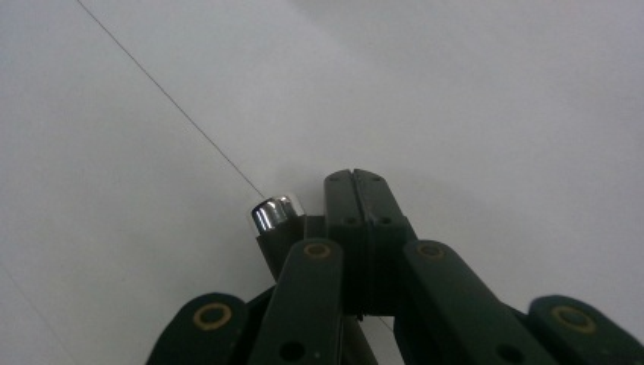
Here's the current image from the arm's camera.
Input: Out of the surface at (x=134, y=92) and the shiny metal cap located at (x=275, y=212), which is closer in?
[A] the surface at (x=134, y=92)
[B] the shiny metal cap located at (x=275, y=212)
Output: B
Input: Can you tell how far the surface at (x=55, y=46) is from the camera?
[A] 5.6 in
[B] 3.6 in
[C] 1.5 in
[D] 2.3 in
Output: A
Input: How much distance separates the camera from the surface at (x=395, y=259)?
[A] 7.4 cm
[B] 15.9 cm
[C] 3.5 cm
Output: A
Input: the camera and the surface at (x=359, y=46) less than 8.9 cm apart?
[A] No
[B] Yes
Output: A
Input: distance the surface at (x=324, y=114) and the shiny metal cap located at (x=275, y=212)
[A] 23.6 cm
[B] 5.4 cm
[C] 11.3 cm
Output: B
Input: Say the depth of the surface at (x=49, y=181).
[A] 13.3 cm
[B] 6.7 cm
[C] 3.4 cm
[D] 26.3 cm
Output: A
